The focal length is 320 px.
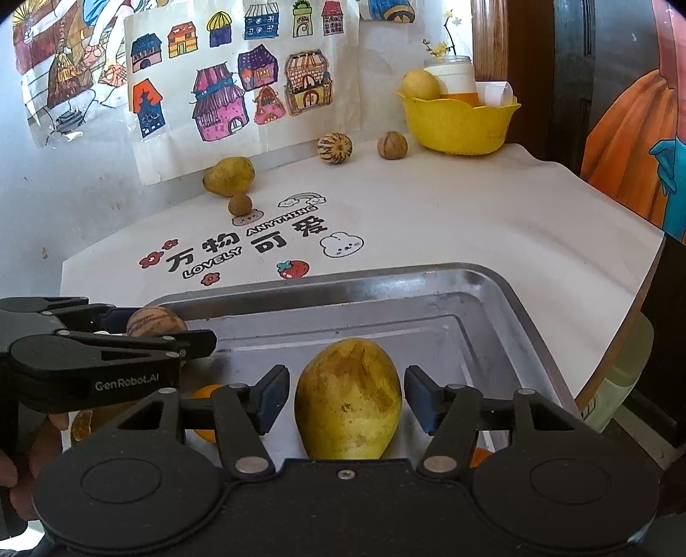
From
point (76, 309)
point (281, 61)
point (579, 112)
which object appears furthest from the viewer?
point (579, 112)

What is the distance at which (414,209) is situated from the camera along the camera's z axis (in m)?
0.34

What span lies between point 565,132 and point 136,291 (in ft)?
2.83

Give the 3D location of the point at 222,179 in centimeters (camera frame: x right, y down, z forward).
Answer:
(-16.2, -15.3, 38.1)

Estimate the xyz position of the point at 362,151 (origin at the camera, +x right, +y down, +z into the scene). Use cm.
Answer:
(2.8, -23.9, 49.5)

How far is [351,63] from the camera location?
1.389 feet

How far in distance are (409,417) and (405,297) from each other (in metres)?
0.10

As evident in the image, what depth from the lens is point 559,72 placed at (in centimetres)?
46.6

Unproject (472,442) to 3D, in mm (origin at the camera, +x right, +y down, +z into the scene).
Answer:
(29, 33, 64)

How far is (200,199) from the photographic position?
0.42m

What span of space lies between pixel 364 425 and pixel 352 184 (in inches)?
13.84

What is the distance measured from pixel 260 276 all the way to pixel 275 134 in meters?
0.27

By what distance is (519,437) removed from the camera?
2.40 inches

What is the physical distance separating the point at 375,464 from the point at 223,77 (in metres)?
0.47

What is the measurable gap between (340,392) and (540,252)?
0.835ft

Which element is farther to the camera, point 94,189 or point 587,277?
point 94,189

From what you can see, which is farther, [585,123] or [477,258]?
[585,123]

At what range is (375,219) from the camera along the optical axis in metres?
0.33

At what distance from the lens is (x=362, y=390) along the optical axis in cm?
11.5

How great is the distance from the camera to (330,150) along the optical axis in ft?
1.43

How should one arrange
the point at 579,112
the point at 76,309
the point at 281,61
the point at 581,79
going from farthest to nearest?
the point at 579,112, the point at 581,79, the point at 281,61, the point at 76,309

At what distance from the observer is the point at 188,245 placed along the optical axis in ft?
1.08

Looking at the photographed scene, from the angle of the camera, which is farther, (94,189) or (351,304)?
(94,189)
